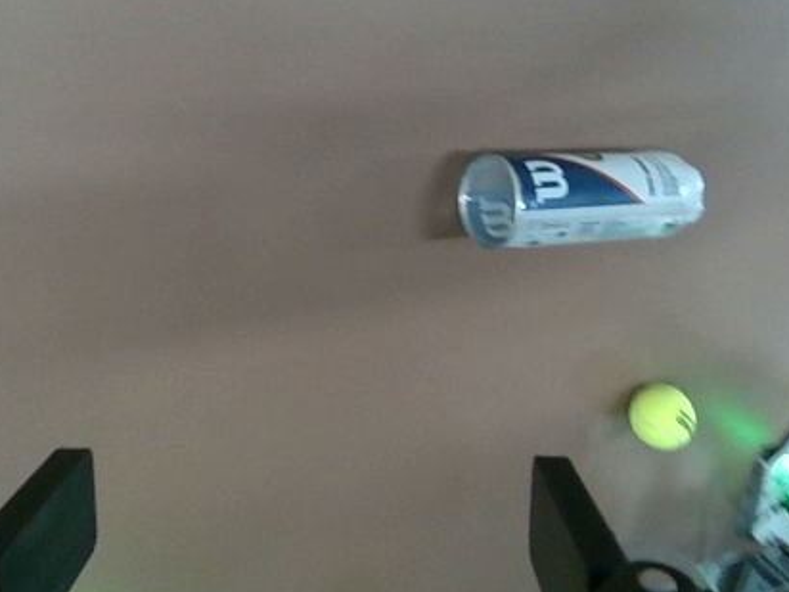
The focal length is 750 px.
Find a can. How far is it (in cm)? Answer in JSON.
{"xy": [542, 198], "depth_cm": 56.5}
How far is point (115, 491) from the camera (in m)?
0.578
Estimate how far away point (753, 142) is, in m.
0.750
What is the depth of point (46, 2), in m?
0.431
